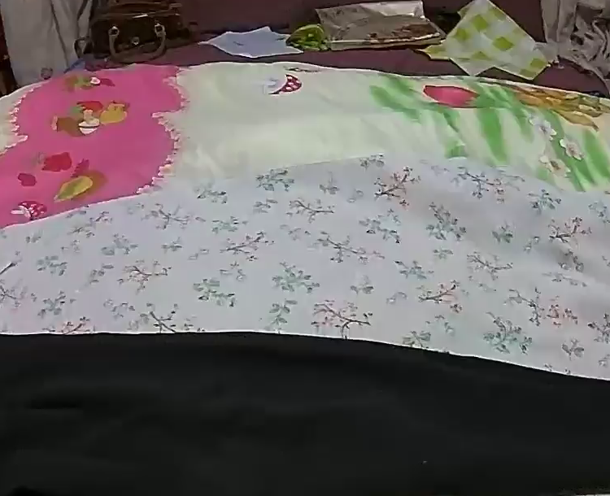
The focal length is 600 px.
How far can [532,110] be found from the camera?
35.83 inches

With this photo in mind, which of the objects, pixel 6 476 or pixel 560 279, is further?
pixel 560 279

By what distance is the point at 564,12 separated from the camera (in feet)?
6.48

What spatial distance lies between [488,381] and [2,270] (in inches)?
21.65

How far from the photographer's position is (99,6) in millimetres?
2024

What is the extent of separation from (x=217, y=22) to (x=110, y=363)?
71.86 inches

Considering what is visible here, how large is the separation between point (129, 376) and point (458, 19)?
6.185 ft

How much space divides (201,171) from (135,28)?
4.415 feet

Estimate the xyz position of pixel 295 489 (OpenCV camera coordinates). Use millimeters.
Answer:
(-6, 168, 397)

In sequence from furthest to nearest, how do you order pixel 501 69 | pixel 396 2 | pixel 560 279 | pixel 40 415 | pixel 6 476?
pixel 396 2 > pixel 501 69 > pixel 560 279 > pixel 40 415 > pixel 6 476

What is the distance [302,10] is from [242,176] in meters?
1.50

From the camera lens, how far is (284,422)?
17.48 inches

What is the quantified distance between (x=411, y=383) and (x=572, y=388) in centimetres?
14.8

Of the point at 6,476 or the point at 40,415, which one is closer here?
the point at 6,476

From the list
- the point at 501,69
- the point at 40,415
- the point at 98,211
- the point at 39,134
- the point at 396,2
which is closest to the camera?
the point at 40,415

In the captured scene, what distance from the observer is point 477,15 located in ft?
6.22

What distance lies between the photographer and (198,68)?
110.0cm

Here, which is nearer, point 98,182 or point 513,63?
point 98,182

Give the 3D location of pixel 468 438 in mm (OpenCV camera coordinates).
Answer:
(127, 143, 435)

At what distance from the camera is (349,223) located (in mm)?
696

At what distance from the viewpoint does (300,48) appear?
6.169 feet

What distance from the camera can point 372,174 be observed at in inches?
29.39

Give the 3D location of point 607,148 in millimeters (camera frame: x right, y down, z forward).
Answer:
(472, -182, 870)
